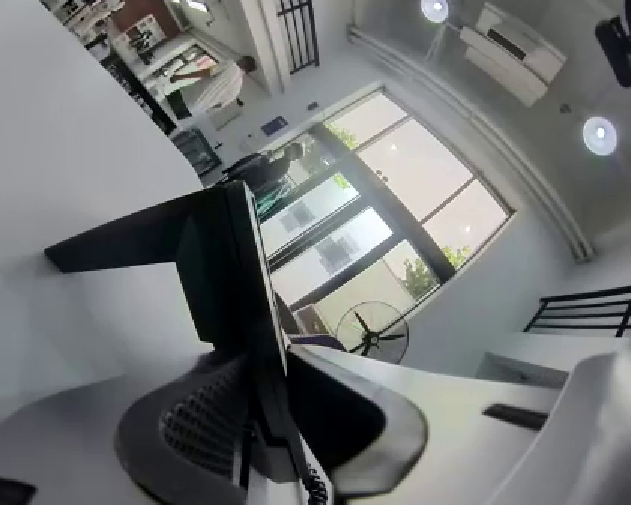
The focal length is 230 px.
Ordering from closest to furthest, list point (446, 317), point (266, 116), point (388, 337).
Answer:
1. point (388, 337)
2. point (446, 317)
3. point (266, 116)

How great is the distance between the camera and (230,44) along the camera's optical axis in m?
3.763

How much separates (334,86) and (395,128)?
1427mm

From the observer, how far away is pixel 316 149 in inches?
151.10

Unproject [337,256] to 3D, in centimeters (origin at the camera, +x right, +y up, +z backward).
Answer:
(32.8, -5.8, -344.5)

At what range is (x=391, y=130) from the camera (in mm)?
3883

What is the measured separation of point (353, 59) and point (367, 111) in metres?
1.360

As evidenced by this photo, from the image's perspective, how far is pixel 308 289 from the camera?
3.362 metres

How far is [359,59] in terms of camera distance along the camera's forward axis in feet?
13.045

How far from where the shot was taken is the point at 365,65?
393.3cm

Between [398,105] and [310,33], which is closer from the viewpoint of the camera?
[310,33]

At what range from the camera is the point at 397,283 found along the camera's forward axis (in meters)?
3.358

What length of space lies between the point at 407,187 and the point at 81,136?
4022 millimetres

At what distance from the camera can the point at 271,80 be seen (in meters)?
3.469

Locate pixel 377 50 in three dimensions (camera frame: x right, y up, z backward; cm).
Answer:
(143.4, 396.9, -361.2)

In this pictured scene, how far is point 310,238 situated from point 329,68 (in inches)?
142.52
